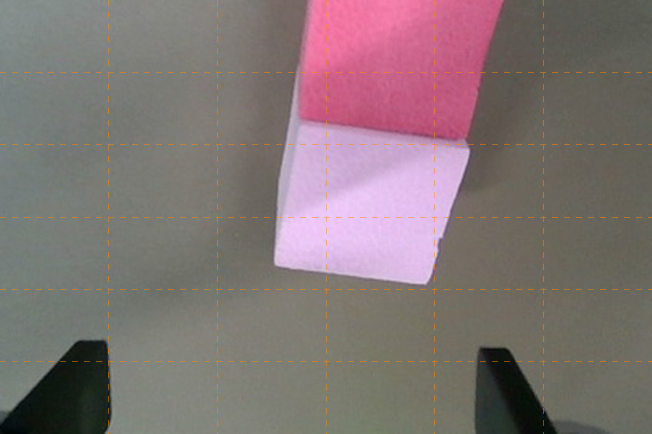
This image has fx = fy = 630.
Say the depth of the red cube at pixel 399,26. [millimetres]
196
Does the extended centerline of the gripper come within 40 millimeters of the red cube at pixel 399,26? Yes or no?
No
